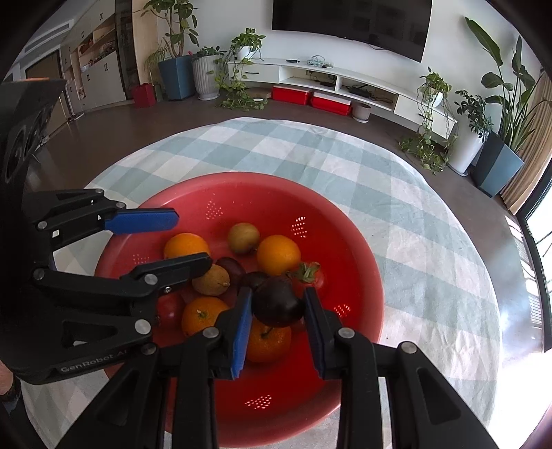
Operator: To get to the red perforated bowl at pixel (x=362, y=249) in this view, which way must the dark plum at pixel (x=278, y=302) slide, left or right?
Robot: right
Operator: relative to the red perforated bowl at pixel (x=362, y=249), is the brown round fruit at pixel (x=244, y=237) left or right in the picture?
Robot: left
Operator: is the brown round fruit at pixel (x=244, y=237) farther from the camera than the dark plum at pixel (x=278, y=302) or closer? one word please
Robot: farther
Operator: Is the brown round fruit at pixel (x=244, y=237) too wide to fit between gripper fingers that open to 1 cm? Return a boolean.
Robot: True
